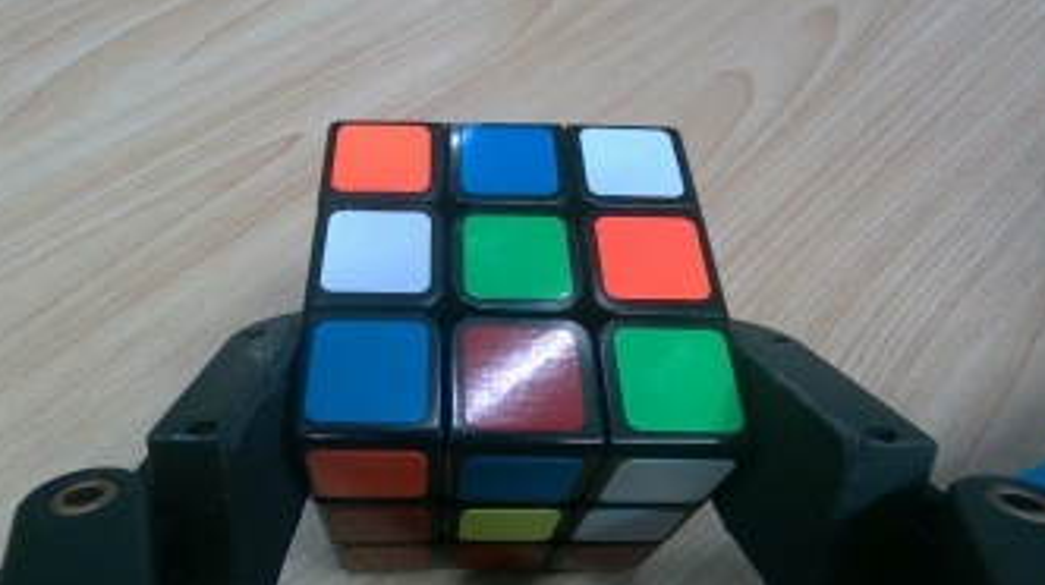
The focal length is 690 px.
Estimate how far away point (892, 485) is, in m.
0.067
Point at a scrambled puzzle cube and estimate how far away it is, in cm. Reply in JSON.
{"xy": [508, 256], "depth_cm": 8.7}
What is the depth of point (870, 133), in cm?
19.0
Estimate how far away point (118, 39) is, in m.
0.201
